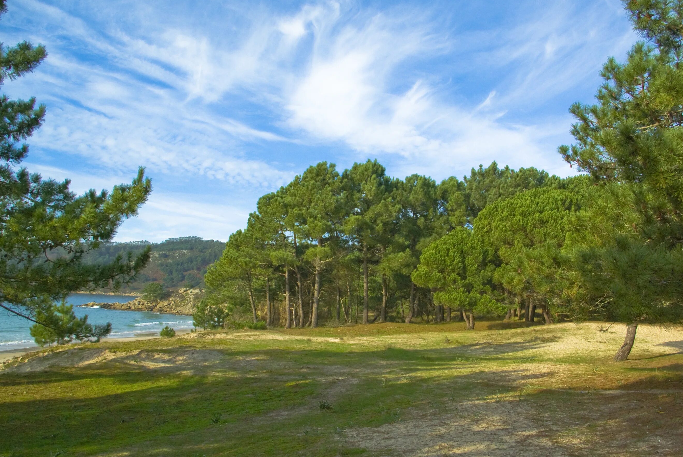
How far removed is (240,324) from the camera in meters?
32.8

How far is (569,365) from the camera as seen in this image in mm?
12665

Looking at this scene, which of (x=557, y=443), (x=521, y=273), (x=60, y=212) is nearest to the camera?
(x=557, y=443)

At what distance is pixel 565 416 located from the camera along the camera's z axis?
22.9 feet

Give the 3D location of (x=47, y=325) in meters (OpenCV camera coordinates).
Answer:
(-7.10, 2.34, 11.72)

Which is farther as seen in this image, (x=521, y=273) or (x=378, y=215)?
(x=378, y=215)

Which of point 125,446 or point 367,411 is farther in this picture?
point 367,411

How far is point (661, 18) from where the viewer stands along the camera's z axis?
26.9 ft

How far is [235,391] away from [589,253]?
7.69m

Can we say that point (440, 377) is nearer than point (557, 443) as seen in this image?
No

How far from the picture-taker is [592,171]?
9973 millimetres

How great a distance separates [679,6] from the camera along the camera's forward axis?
26.1 feet

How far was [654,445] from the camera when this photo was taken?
5.41 m

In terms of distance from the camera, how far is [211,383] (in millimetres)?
11696

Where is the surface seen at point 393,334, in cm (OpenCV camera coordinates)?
(296, 604, 2730)

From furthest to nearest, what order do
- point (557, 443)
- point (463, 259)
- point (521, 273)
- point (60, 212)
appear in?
point (463, 259), point (521, 273), point (60, 212), point (557, 443)

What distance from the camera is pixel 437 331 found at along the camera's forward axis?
94.4 feet

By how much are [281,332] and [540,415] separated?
70.1 ft

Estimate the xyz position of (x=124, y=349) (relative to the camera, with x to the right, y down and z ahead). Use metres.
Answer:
(-7.28, 4.06, 16.24)

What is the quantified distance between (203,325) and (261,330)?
805 centimetres

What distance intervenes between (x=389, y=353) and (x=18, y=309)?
11.0 m

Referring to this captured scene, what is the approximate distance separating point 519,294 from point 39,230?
709 inches

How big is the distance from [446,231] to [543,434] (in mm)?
31421
